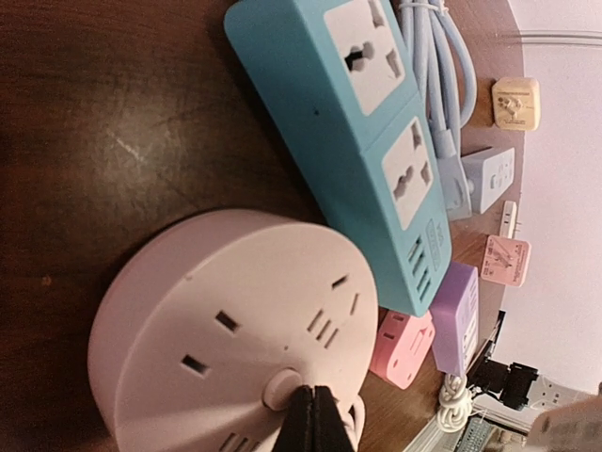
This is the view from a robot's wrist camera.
Tell me the distance from the camera to point column 488, row 60. Use cm. Format: JSON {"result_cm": 29.8}
Tell me the distance from the camera to point column 358, row 79. Use cm. Format: JSON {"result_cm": 8.5}
Tell me the distance from the camera to point column 374, row 115. Use cm. Format: JSON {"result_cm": 9.3}
